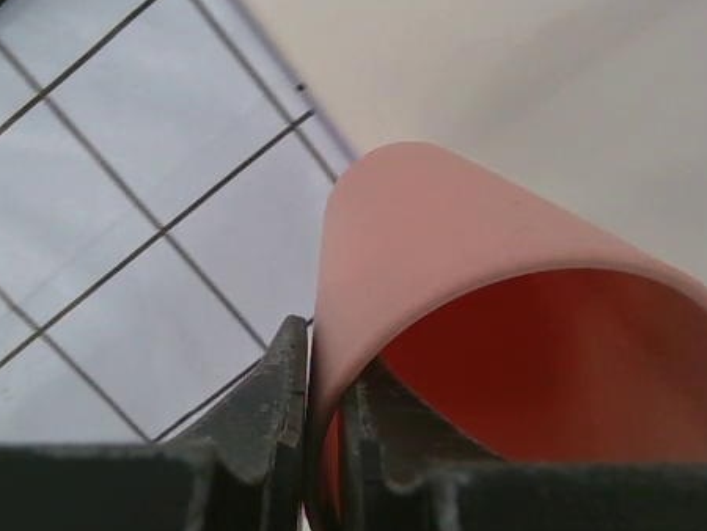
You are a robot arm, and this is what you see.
The z-distance from the camera to the spot at pixel column 406, row 241 is 13.7cm.
Looking at the spot at pixel column 333, row 410 and the spot at pixel column 310, row 316, what sits nearer the lens is the spot at pixel column 333, row 410.
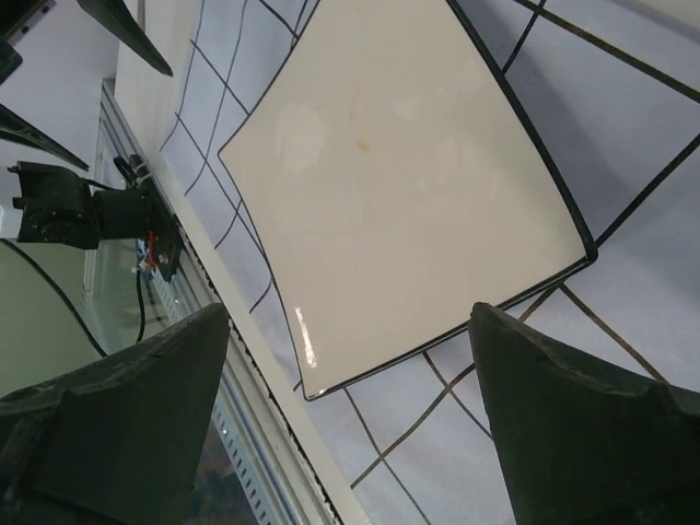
The z-distance from the camera to the spot at pixel column 21, row 135 is 27.1cm.
Looking at the spot at pixel column 229, row 197 and the spot at pixel column 33, row 108, what sits nearer the lens is the spot at pixel column 229, row 197.
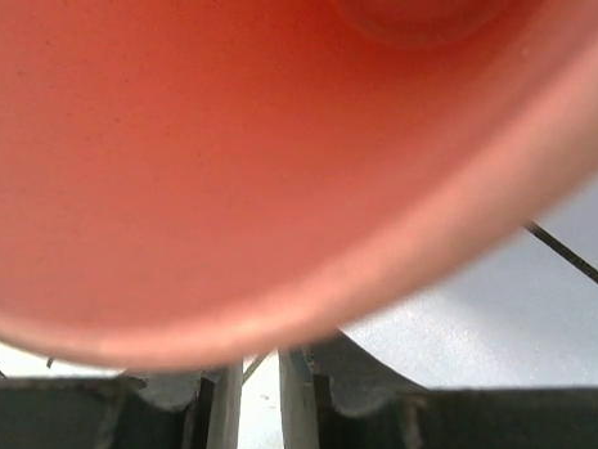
The z-distance from the camera to the spot at pixel column 349, row 18 is 13.7cm.
Looking at the spot at pixel column 535, row 382 and the spot at pixel column 471, row 448, what sits nearer the lens is the spot at pixel column 471, row 448.
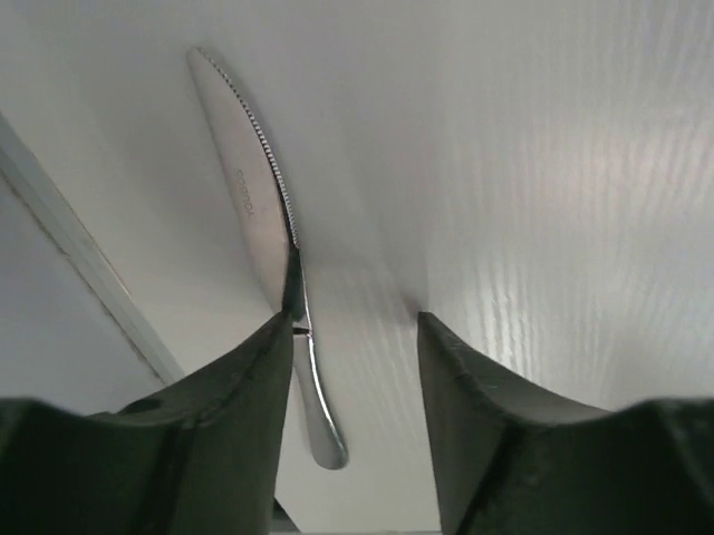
The z-distance from the camera to the spot at pixel column 325, row 489 is 23.9cm.
Looking at the spot at pixel column 13, row 285 and the spot at pixel column 105, row 183, what sits nearer the lens is the spot at pixel column 105, row 183.
